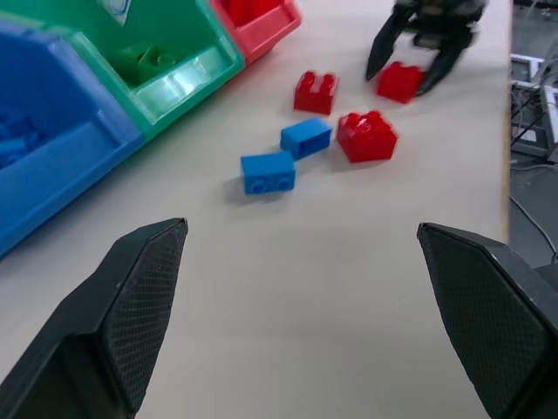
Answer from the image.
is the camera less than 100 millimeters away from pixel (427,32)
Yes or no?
No.
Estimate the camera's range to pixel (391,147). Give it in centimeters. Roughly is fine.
Around 24 centimeters.
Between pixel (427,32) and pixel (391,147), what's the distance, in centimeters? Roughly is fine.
Around 16 centimeters.
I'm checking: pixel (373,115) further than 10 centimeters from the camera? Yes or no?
Yes.
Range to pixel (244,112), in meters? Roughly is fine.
Around 0.29 meters.
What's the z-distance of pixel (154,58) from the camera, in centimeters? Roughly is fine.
Around 27 centimeters.
